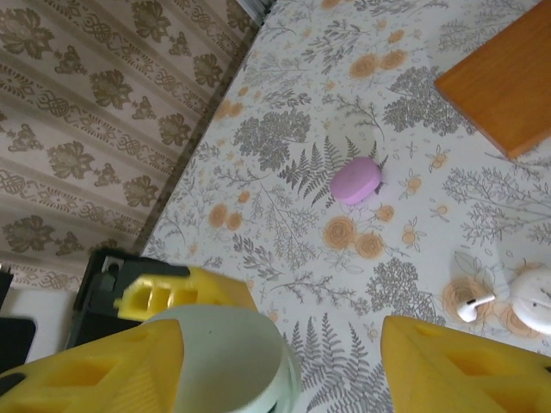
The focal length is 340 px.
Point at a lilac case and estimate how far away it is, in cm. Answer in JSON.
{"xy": [355, 181], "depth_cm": 37.5}
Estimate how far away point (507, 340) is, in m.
0.268
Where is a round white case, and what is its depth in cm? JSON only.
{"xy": [534, 297], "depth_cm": 25.2}
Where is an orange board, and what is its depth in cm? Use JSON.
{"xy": [508, 77], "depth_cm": 32.5}
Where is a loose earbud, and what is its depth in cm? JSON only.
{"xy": [472, 308], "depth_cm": 28.1}
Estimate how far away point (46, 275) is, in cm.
59.6
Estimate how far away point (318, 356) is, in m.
0.356
